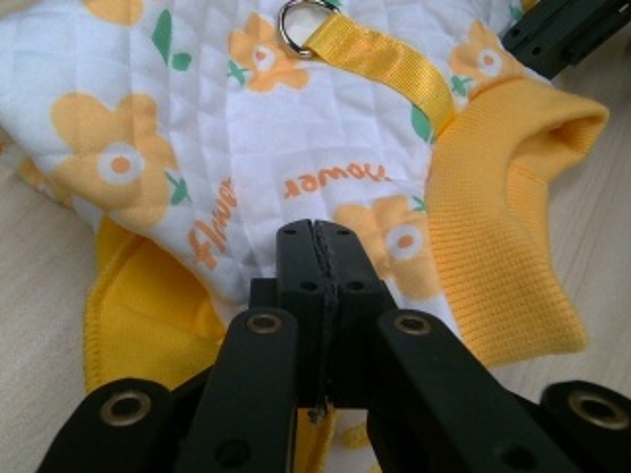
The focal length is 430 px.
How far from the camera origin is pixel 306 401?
80 mm

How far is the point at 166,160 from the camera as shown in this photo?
0.299 ft

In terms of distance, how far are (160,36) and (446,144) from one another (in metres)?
0.086

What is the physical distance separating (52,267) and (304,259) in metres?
0.075

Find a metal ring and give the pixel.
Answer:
(304,18)

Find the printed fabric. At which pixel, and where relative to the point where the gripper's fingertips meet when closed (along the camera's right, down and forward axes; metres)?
[184, 127], offset (-0.031, -0.034, -0.013)

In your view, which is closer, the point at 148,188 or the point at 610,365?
the point at 148,188

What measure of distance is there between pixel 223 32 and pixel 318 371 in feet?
0.351

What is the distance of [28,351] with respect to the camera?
101mm

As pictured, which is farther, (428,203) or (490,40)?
(490,40)

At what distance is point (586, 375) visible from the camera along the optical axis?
13.9 centimetres

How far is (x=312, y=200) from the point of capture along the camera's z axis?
11.2cm

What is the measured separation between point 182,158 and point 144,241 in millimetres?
21

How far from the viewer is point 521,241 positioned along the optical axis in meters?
0.100

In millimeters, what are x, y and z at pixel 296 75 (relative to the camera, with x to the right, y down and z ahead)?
(-6, -53, 142)

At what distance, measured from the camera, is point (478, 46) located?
0.148 meters

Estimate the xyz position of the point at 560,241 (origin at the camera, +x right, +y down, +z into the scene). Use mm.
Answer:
(89, 2, 164)

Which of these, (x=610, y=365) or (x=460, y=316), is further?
(x=610, y=365)

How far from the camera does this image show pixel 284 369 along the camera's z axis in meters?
0.061
